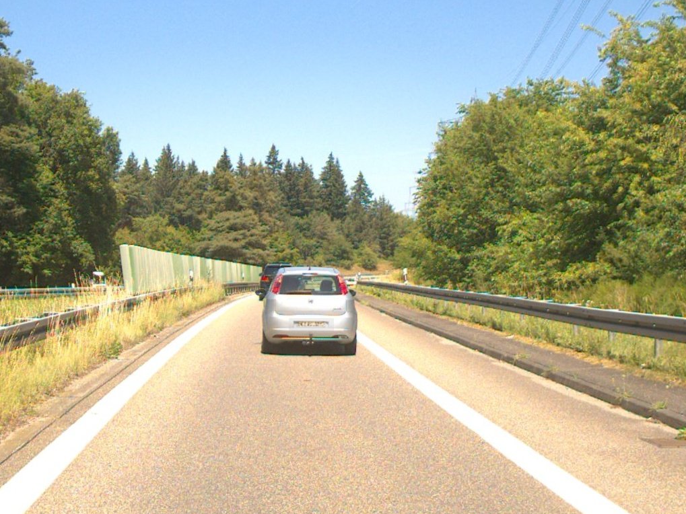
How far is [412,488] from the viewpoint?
771 centimetres

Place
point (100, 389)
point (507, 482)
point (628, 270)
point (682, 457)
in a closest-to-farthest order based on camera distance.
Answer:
point (507, 482), point (682, 457), point (100, 389), point (628, 270)

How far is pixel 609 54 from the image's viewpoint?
36140 millimetres

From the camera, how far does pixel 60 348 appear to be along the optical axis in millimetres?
13655

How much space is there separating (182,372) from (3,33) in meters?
60.2

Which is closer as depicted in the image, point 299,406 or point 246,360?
point 299,406

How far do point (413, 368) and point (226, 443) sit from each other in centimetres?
752

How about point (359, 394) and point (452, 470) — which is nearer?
point (452, 470)

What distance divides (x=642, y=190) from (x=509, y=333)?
1416cm

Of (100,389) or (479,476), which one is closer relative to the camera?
(479,476)

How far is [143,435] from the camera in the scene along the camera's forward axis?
962cm

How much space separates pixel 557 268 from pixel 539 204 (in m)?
3.37

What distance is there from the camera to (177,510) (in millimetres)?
6753

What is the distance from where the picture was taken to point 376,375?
614 inches

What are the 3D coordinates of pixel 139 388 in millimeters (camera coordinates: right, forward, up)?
(-2497, 13227, -1541)

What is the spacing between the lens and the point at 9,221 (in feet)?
230

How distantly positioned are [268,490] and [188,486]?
1.85ft

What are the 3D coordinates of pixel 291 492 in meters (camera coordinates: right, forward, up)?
(-0.35, 7.42, -1.53)

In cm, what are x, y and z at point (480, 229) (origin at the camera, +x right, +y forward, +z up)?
(682, 5480, 133)

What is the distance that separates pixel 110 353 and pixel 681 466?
10.4 meters

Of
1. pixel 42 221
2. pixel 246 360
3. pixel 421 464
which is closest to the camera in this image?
pixel 421 464

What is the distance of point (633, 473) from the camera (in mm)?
8433

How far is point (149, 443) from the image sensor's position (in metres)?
9.28
